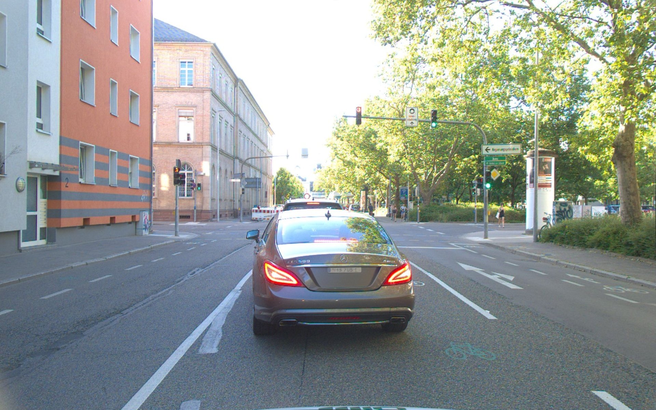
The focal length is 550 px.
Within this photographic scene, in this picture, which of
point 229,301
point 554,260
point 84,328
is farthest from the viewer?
point 554,260

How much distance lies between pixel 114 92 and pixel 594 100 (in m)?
18.0

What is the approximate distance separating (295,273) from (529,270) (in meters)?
9.60

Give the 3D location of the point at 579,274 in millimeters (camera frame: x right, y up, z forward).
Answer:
(5889, -1668, 13211)

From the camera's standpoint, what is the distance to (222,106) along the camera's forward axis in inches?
1954

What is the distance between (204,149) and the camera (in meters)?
44.1

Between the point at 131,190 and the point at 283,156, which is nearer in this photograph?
the point at 131,190

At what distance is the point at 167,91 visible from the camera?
44048 mm

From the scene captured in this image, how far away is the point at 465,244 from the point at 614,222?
6.30 metres

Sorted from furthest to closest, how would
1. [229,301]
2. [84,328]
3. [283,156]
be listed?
[283,156] → [229,301] → [84,328]

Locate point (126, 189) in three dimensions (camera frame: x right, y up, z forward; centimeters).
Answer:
(-889, 50, 2371)

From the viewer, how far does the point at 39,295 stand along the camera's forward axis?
374 inches

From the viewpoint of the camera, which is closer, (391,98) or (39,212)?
(39,212)

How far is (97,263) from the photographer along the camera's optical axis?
14.8 meters

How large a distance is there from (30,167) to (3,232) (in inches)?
87.1

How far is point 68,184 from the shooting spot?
1831cm

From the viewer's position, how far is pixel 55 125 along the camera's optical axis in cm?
1749

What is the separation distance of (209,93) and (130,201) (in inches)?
849

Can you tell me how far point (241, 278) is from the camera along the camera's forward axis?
1139cm

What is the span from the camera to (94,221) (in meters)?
20.4

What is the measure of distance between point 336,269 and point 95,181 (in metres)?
17.3

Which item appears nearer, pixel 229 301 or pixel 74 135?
pixel 229 301

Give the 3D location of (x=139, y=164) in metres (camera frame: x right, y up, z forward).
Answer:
(-8.96, 1.62, 25.45)
